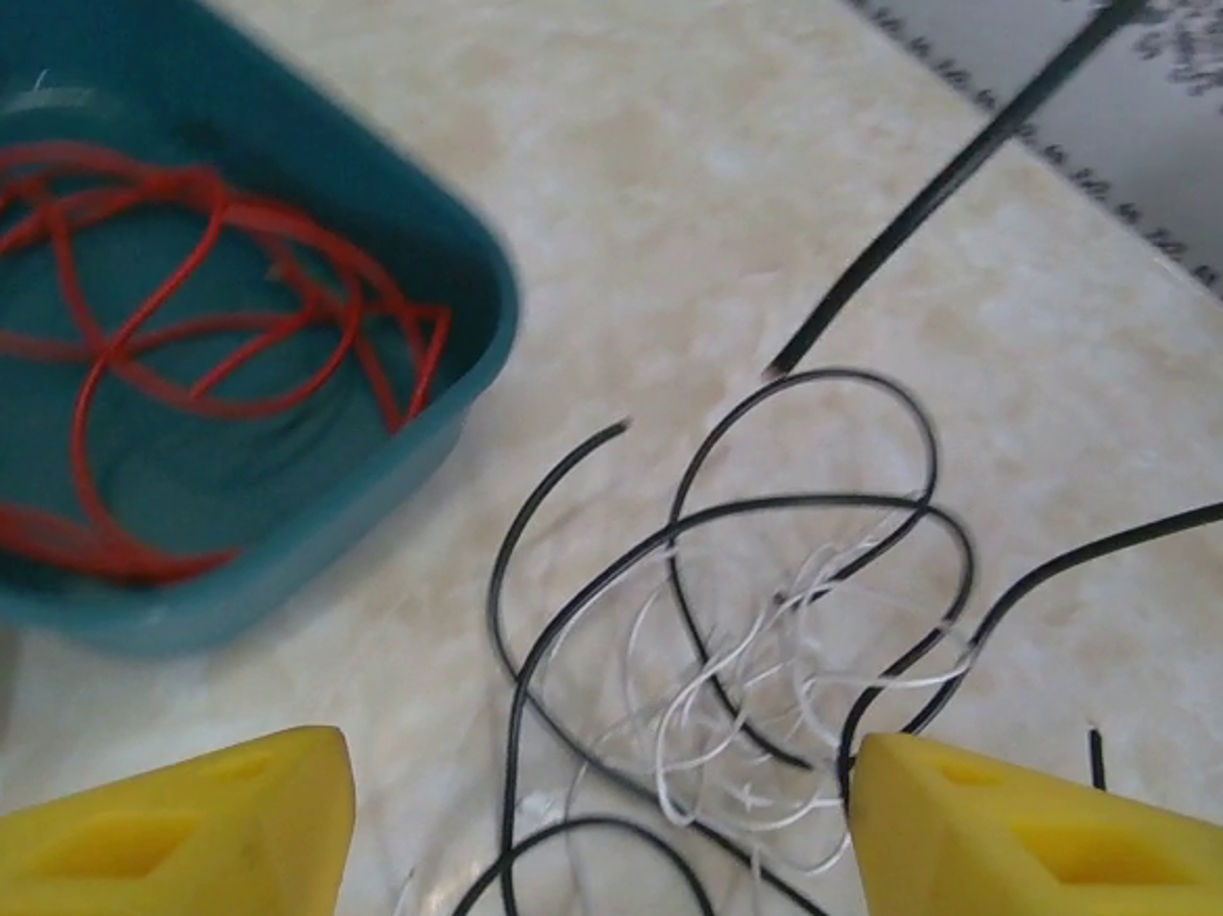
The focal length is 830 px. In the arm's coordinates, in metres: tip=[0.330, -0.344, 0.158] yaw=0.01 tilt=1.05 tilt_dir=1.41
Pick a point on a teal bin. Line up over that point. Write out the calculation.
Teal bin: at (70, 51)
Where the gripper would land: (447, 893)
Error right in the image ≈ -0.167 m
Error up in the image ≈ 0.265 m
Image right, in the arm's axes = (cos(yaw), sin(yaw)) = (cos(0.01), sin(0.01)) = (1.000, 0.010)
Image up, in the arm's axes = (-sin(yaw), cos(yaw)) = (-0.010, 1.000)
Move = error right × image right + error up × image up = -0.167 × (1.000, 0.010) + 0.265 × (-0.010, 1.000) = (-0.170, 0.263) m
Goal = tip + move = (0.330, -0.344) + (-0.170, 0.263) = (0.160, -0.081) m
Distance to move = √((-0.170)² + 0.263²) = 0.313 m
Lined up to begin with (within 0.02 m)? 0.313 ≥ 0.02, so no
